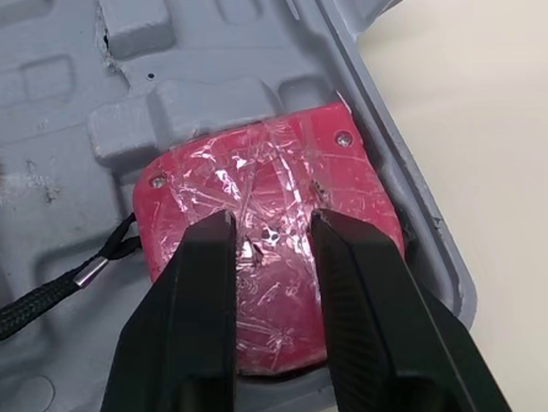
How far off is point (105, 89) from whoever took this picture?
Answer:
Roughly 5.2 inches from the viewpoint.
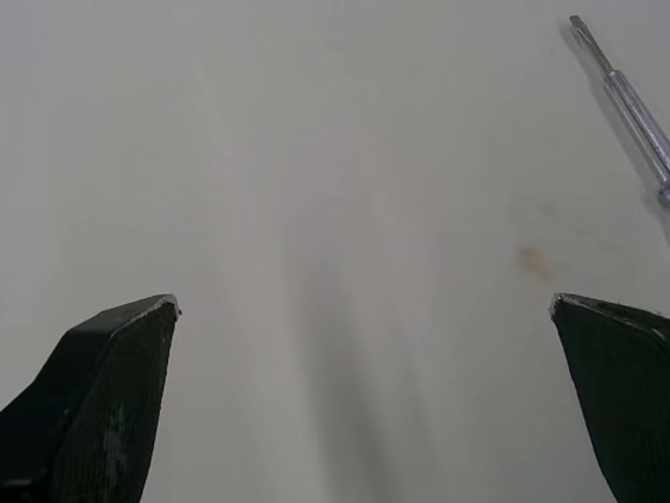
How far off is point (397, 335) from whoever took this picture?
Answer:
Roughly 6.9 inches from the viewpoint.
